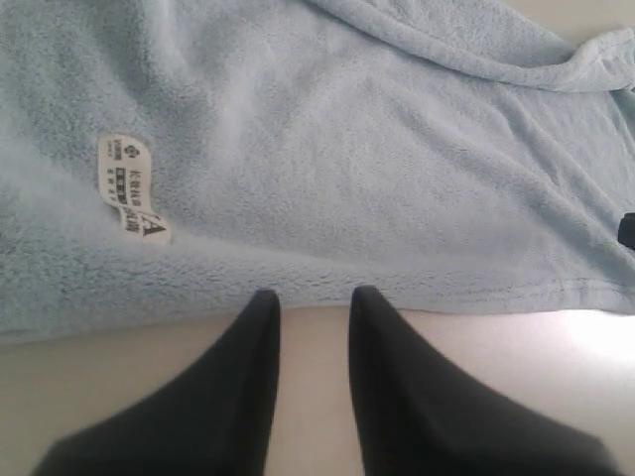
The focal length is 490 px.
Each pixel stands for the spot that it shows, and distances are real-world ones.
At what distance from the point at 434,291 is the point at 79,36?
0.745ft

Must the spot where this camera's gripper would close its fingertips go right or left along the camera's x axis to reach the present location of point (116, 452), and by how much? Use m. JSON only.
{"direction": "left", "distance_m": 0.023}

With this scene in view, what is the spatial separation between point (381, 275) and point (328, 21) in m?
0.15

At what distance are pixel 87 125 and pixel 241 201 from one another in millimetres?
71

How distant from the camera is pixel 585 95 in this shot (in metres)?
0.46

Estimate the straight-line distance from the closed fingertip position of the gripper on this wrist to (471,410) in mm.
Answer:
58

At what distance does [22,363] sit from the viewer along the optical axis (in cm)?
17.1

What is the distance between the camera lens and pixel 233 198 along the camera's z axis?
0.23 metres

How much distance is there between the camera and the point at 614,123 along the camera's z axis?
1.585 feet

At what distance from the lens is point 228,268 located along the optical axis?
0.21 metres

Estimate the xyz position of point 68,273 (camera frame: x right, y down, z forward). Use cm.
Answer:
(-8.4, 2.0, 16.8)

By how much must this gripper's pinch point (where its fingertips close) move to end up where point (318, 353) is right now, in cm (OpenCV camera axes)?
(0.0, 3.5, 11.7)

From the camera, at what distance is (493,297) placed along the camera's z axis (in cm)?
33.0

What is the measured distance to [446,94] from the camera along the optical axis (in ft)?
1.13

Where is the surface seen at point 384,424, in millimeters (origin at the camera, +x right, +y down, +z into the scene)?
(12, 36, 85)

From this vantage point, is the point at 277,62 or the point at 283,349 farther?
the point at 277,62

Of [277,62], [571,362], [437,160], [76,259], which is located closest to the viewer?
[76,259]

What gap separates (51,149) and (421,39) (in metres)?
0.24

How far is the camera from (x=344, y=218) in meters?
0.27

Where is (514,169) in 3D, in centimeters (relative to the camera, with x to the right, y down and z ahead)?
(14.6, -3.4, 36.1)

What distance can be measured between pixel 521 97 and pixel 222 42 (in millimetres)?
259

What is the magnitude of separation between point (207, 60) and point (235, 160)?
0.05 meters

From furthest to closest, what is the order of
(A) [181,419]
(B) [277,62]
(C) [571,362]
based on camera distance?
(C) [571,362], (B) [277,62], (A) [181,419]

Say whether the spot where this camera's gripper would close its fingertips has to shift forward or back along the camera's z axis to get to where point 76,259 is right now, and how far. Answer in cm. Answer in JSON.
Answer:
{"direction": "forward", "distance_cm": 5.1}

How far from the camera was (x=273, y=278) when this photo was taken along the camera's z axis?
0.23 metres

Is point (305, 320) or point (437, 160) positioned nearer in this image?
point (305, 320)

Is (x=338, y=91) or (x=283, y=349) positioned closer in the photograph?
(x=283, y=349)
